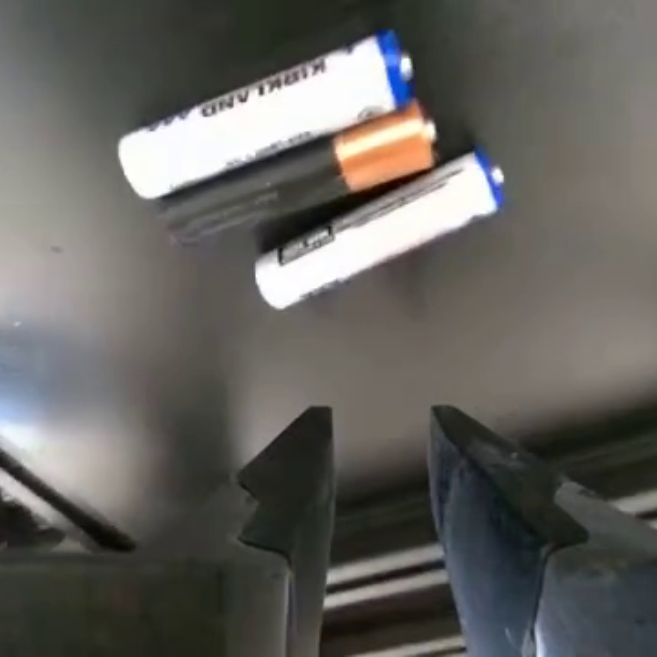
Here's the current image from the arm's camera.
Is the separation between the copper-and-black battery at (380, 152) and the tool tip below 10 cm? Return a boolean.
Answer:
True
